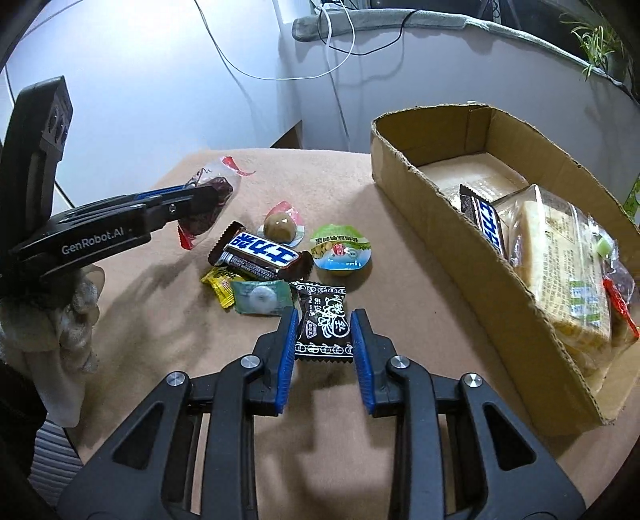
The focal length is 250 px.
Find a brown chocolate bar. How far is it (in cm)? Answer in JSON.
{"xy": [261, 259], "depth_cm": 16.2}
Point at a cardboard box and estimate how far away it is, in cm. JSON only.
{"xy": [407, 139], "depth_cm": 19.8}
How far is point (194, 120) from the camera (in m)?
0.361
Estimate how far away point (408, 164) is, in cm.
13.1
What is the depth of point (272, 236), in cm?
18.6
